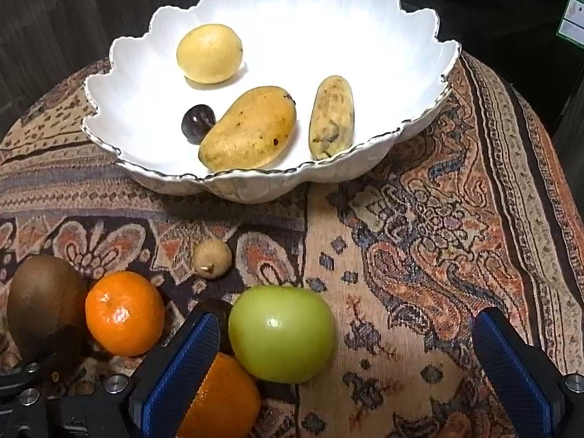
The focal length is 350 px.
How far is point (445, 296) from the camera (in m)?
0.18
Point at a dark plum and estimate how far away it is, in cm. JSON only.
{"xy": [198, 123], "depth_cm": 22.9}
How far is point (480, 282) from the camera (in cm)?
18.6
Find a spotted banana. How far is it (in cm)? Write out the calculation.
Location: (332, 116)
Edges: (311, 116), (354, 118)
Size in pixels = sqrt((354 - 311)^2 + (118 - 116)^2) = 43 px
Physical size ≈ 2.9 cm
Distance = focal length * physical size / size in pixels = 350 * 2.9 / 43 = 23.6 cm
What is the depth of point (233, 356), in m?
0.14
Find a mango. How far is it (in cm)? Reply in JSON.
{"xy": [249, 128], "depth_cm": 20.3}
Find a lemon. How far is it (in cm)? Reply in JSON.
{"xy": [209, 53], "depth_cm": 25.3}
